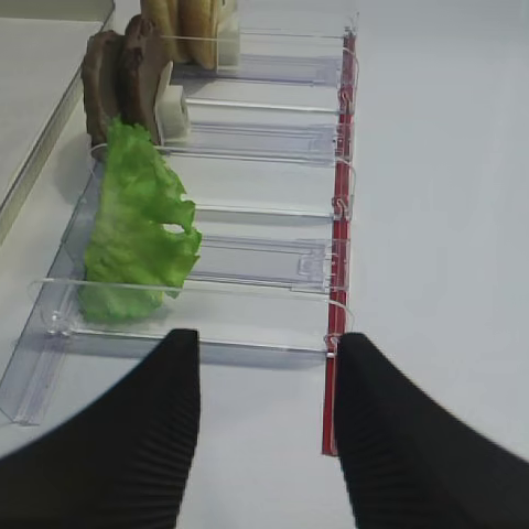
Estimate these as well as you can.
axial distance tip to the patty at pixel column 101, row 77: 0.250 meters
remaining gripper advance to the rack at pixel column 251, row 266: 0.220 meters
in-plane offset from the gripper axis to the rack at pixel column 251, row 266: 0.014 meters to the left / 0.073 meters down
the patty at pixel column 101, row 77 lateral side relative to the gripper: left
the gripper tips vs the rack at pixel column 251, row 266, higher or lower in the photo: lower
